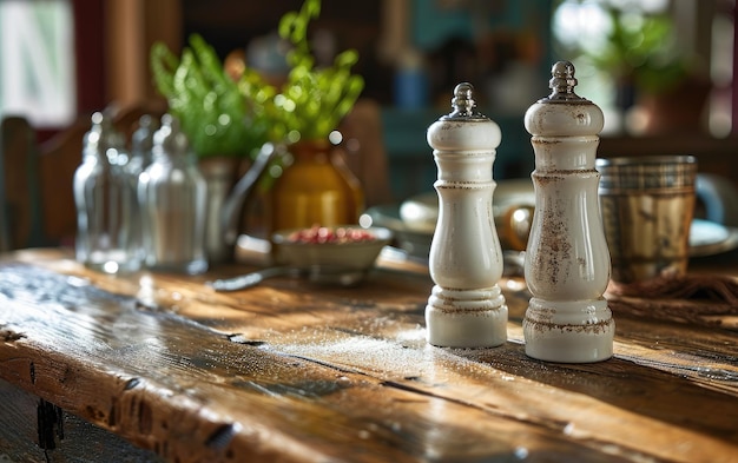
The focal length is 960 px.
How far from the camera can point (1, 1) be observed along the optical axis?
347 cm

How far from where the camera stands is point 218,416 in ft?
2.10

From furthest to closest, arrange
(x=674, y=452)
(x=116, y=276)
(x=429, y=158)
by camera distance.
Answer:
(x=429, y=158), (x=116, y=276), (x=674, y=452)

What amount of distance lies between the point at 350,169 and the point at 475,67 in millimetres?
2708

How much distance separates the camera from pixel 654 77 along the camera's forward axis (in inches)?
169

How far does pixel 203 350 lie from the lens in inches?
34.1

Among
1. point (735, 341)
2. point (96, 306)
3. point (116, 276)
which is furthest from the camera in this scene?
point (116, 276)

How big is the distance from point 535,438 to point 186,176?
91 cm

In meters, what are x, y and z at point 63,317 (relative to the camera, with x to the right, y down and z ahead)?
(-0.33, 0.09, 1.04)

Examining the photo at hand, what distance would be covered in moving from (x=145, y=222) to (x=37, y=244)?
0.59 meters

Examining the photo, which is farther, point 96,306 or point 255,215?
point 255,215

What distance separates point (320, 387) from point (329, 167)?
77cm

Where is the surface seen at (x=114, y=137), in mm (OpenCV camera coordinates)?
(-378, -141, 1433)

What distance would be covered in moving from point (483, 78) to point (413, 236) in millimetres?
3373

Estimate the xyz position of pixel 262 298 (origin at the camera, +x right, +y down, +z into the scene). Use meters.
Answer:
(-0.13, 0.08, 1.16)

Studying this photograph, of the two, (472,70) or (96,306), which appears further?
(472,70)

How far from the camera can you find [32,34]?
11.5ft

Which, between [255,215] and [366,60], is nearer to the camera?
[255,215]

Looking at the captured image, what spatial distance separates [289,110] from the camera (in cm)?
149

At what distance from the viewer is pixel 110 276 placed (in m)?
1.35

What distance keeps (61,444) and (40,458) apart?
1.9 inches

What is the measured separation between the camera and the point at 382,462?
0.55m

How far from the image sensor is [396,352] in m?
0.85
